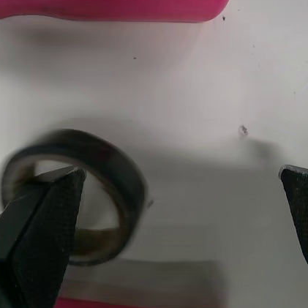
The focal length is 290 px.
How much distance separates the camera from the dark tape roll seen at (117,173)? Answer in inches. Round it. Just the number. Answer: 4
How much distance separates the camera from point (88,89)? Answer in inches. Round it. Just the number. Answer: 4
How much distance separates the camera from point (139,281)? Answer in inches. Round it. Just the number. Answer: 4
How much distance separates the camera from point (80,98)? Answer in inches. Round it. Just the number. Answer: 4
How much distance separates the camera from point (225,278)? Answer in inches. Round it. Just the number. Answer: 4
How much distance separates the camera from point (216,273)? Answer in inches. Round it. Just the number. Answer: 4
